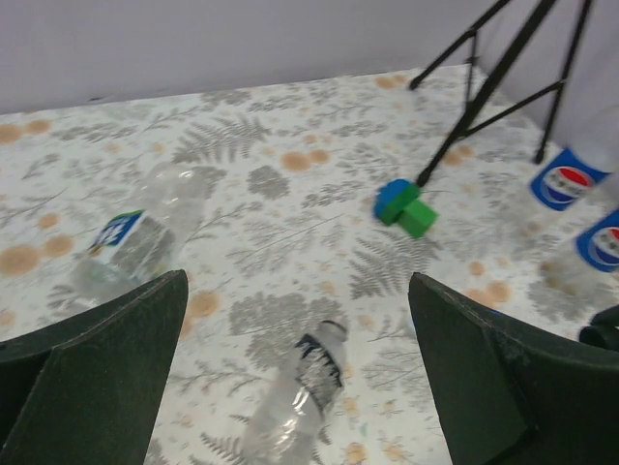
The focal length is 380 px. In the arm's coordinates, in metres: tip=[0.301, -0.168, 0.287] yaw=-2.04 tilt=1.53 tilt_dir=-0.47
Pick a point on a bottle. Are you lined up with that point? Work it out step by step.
Bottle: pixel (284, 426)
Spot straight below the gripper: (246, 421)
Offset right in the picture ≈ 0.030 m
Offset up in the picture ≈ -0.012 m
Picture right, in the arm's axes = (cos(yaw), sin(yaw)) = (cos(-2.04), sin(-2.04)) = (-0.452, -0.892)
Picture up, in the arm's axes = (-sin(yaw), cos(yaw)) = (0.892, -0.452)
Move = offset right × picture right + offset up × picture up = 0.030 × (-0.452, -0.892) + (-0.012) × (0.892, -0.452) = (-0.024, -0.021) m
New position = tip + move = (0.301, -0.168) + (-0.024, -0.021) = (0.277, -0.189) m
Distance to move = √((-0.024)² + (-0.021)²) = 0.032 m
Lined up (within 0.02 m)? 0.032 ≥ 0.02, so no
